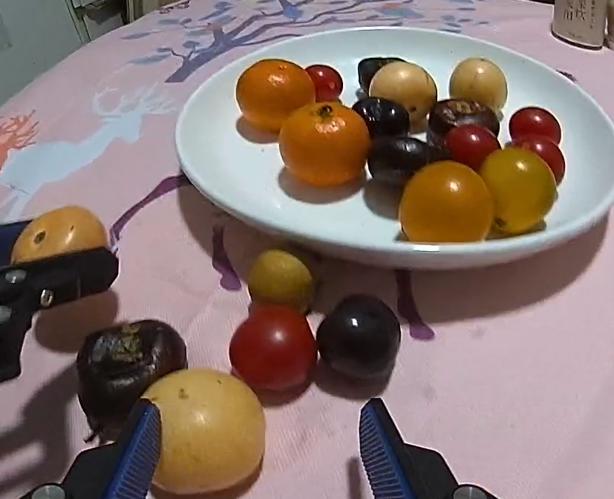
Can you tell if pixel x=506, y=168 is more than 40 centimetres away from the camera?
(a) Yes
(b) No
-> b
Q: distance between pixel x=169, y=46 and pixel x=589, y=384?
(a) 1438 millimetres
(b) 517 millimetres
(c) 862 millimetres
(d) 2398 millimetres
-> b
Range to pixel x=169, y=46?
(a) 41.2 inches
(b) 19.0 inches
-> b
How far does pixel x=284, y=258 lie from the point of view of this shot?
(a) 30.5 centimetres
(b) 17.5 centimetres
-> b
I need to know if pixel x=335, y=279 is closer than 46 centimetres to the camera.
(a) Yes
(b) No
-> a
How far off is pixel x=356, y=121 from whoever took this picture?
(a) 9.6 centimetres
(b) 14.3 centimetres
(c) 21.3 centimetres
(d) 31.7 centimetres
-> c
